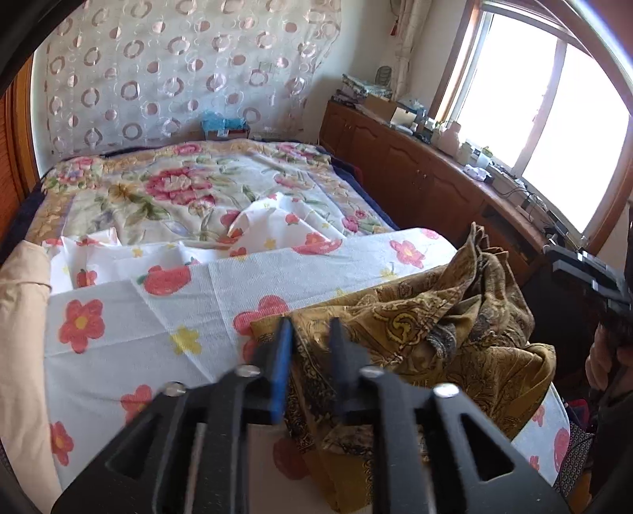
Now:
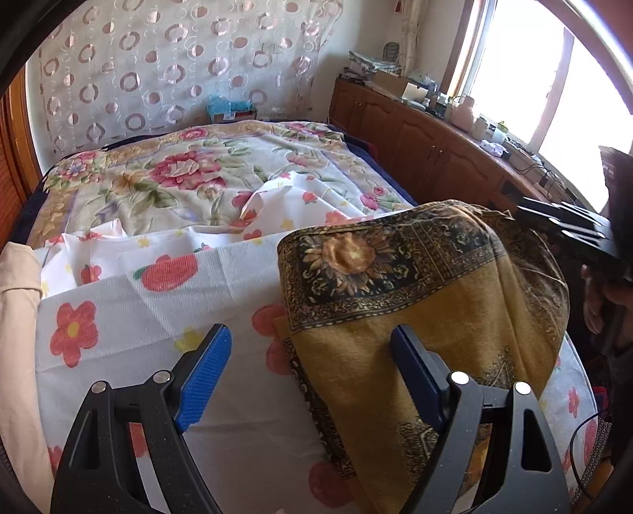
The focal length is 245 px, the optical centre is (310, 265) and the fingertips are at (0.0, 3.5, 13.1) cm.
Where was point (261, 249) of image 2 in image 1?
[245, 265]
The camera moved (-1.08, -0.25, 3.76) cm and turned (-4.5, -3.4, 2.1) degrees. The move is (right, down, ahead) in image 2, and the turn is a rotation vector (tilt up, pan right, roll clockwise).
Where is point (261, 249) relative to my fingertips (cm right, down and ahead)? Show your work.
Match in image 1: (245, 265)
Lens distortion: small
With the camera's turn undone = (245, 265) rotated by (4.5, 3.4, -2.1) degrees = (260, 248)
Parallax in x = 260 − 261 = -1 px, too small to triangulate
Estimated depth ≈ 18.1 cm
Right of the camera = (x − centre x) × depth ÷ focal length = (261 − 310) × 18.1 ÷ 245 = -3.6 cm
Down from the camera = (y − centre y) × depth ÷ focal length = (249 − 265) × 18.1 ÷ 245 = -1.2 cm
Offset = (right, down, depth) − fingertips = (-3.6, -1.2, 18.1) − (0.0, 3.5, 13.1) = (-3.6, -4.7, 5.0) cm
Is that point where the fingertips would close? no
